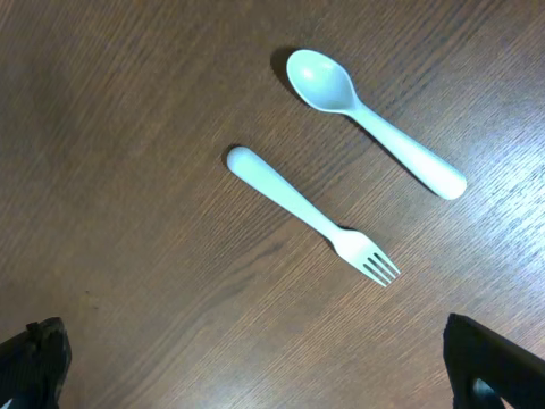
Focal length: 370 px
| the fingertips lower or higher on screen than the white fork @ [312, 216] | lower |
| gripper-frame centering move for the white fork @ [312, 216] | 51 mm to the right, then 59 mm down |
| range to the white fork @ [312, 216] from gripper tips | 203 mm |
